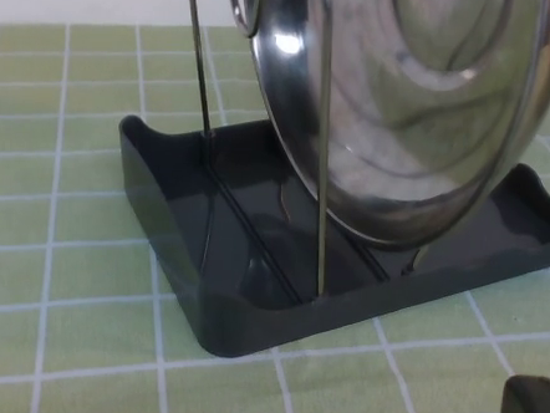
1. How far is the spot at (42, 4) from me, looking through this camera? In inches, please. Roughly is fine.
23 in
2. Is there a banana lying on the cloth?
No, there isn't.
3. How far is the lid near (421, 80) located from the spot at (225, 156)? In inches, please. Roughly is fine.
6 in
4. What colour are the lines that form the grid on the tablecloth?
White.
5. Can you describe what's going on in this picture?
A shiny, round metal lid stands upright in a dark plastic holder with thin metal rods. The holder sits on a light green cloth patterned with a grid of white lines.
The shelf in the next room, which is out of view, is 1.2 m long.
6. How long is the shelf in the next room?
The shelf in the next room is 1.2 m long.
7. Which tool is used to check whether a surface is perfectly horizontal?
A spirit level.
